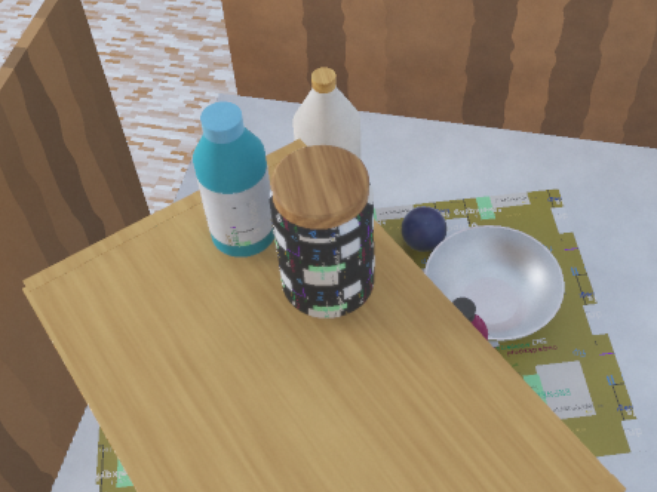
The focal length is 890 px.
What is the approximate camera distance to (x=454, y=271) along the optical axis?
1.27 metres

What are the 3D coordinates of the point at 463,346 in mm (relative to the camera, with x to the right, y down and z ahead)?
(102, 76, 673)

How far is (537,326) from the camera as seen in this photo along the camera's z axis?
3.887 ft

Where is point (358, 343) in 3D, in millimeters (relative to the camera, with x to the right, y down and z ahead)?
(23, 74, 679)

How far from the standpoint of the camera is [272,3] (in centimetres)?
148.7

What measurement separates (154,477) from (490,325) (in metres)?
0.70

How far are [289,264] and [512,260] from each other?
0.69 meters

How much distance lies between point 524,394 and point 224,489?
22.3 cm

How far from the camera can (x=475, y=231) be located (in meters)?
1.27

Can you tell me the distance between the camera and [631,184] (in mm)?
1372

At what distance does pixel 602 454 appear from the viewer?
3.644 ft

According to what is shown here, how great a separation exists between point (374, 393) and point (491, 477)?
0.10m

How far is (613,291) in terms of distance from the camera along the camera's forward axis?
1.26 meters

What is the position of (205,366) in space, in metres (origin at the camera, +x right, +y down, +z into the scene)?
(-0.092, 0.091, 0.674)

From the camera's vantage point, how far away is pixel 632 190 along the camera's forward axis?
136.5 centimetres

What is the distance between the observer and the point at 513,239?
1.27 meters

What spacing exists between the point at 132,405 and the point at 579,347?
2.393ft
